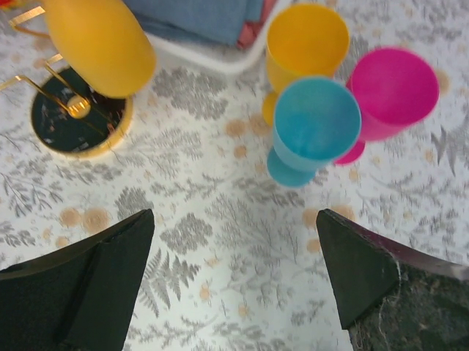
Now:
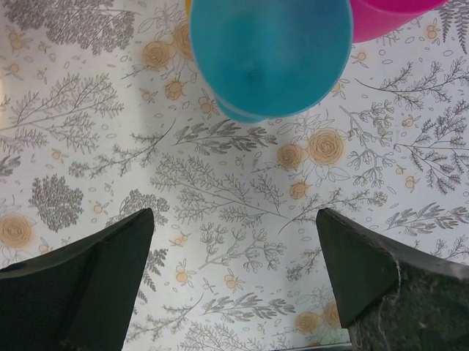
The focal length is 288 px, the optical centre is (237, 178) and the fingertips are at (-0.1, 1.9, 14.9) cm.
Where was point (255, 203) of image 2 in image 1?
[278, 248]
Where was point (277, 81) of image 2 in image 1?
[314, 155]
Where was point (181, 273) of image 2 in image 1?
[205, 291]
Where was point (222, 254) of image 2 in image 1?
[242, 283]
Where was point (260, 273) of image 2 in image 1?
[269, 310]
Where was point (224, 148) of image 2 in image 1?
[265, 200]
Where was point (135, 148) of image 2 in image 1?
[202, 184]
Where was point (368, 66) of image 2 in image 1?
[380, 168]
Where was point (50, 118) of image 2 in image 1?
[153, 150]
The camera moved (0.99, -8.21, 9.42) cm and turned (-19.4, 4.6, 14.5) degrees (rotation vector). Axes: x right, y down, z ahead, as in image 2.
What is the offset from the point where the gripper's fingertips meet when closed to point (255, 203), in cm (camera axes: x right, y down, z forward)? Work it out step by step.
Same point in image 1: (278, 248)
Lens distortion: small
Corrected for the turn = (278, 248) rotated by (19.4, -4.6, -14.5) degrees = (258, 141)
Parallax in y = 141 - 203 = -62 px
Pixels from centre = 141 - 178 = -37 px
Depth = (focal length * move down - pixels from centre * move ahead) / parallax = (288 * (-8.21) - (-37) * 9.42) / (-62) = (-2364.48 - (-348.54)) / (-62) = -2015.94 / (-62) = 32.5 cm
Right of the camera = (x - centre x) * depth / focal length = (255 - 237) * 32.5 / 288 = 2.0 cm
Down from the camera = (y - centre y) * depth / focal length = (203 - 178) * 32.5 / 288 = 2.8 cm
From the fingertips = (right, down, depth) - fingertips = (2.0, 2.8, 32.5) - (-0.1, 1.9, 14.9) = (2.1, 0.9, 17.6) cm
Would the fingertips close on that exact spot? no
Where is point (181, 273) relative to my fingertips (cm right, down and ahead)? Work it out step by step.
Same point in image 1: (205, 291)
Lens distortion: small
Corrected for the turn = (205, 291) rotated by (19.4, -4.6, -14.5) degrees = (200, 196)
Parallax in y = 196 - 273 = -77 px
Pixels from centre = 196 - 178 = 18 px
Depth = (focal length * move down - pixels from centre * move ahead) / parallax = (288 * (-8.21) - 18 * 9.42) / (-77) = (-2364.48 - 169.56) / (-77) = -2534.04 / (-77) = 32.9 cm
Right of the camera = (x - centre x) * depth / focal length = (181 - 237) * 32.9 / 288 = -6.4 cm
Down from the camera = (y - centre y) * depth / focal length = (273 - 178) * 32.9 / 288 = 10.9 cm
From the fingertips = (right, down, depth) - fingertips = (-6.4, 10.9, 32.9) - (-0.1, 1.9, 14.9) = (-6.3, 9.0, 18.0) cm
Would the fingertips close on that exact spot? no
